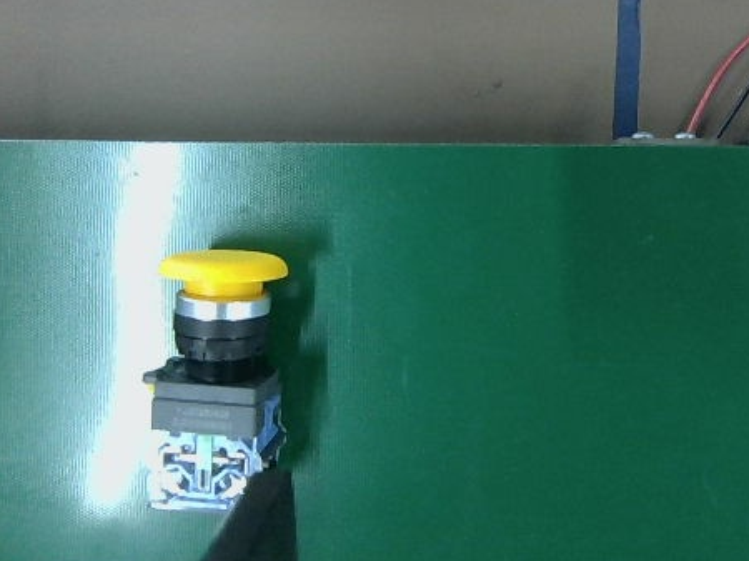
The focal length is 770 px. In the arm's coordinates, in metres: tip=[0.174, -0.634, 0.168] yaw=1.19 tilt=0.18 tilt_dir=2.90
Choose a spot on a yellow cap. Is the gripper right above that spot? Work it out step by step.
Yellow cap: pixel (215, 273)
Where the gripper would land: (512, 396)
Offset right in the picture: about -0.094 m
Offset up in the picture: about 0.044 m
Picture right, in the arm's axes = (cos(yaw), sin(yaw)) = (cos(1.19), sin(1.19)) = (0.372, 0.928)
Picture up, in the arm's axes = (-sin(yaw), cos(yaw)) = (-0.928, 0.372)
Move = offset right * picture right + offset up * picture up = -0.094 * (0.372, 0.928) + 0.044 * (-0.928, 0.372) = (-0.076, -0.071) m
Goal = tip + move = (0.174, -0.634) + (-0.076, -0.071) = (0.098, -0.705) m
Length of the move = sqrt((-0.076)^2 + (-0.071)^2) = 0.104 m
Lined up (within 0.02 m)? 0.104 >= 0.02, so no
